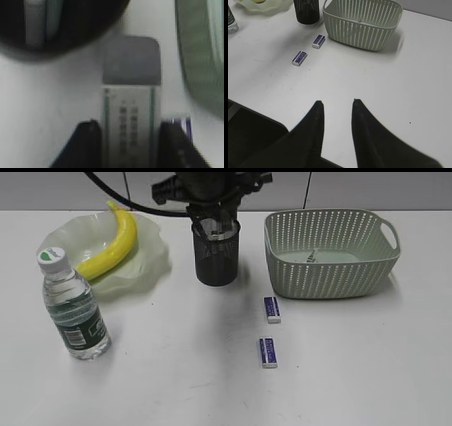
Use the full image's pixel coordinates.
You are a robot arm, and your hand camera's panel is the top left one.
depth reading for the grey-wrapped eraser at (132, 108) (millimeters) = 106
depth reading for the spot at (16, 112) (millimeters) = 276
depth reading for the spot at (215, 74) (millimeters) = 222
